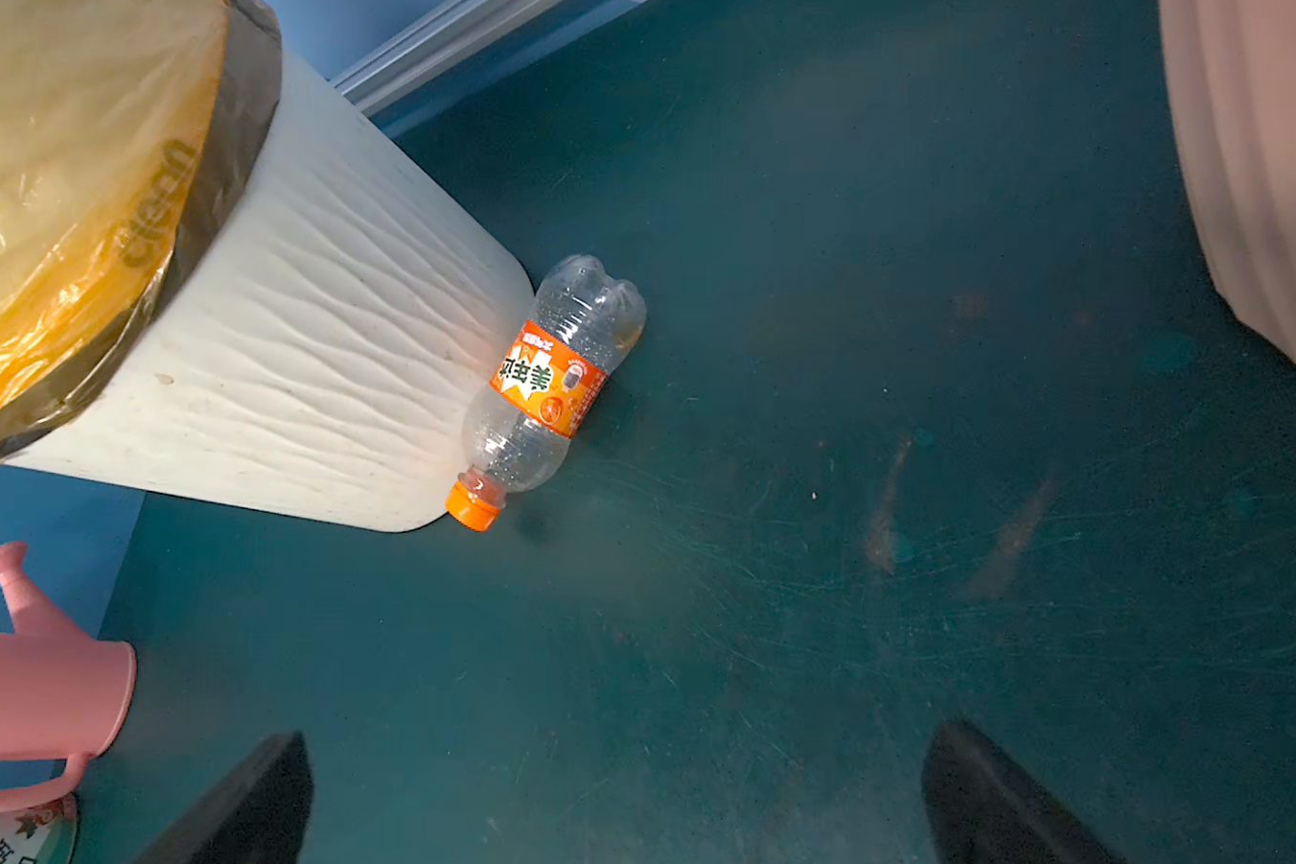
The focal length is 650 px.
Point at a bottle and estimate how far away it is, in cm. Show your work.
Location: (586, 322)
Edge pixels: (459, 521), (610, 278)
Apparent span = √((610 - 459)² + (521 - 278)²) = 286 px
True span ≈ 15.2 cm
Distance = focal length · true span / apparent span = 650 · 15.2 / 286 = 34.5 cm
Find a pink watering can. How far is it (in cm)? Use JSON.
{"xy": [30, 697], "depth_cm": 53.4}
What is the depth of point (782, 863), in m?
0.255
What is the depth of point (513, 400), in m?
0.352
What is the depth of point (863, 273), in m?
0.321
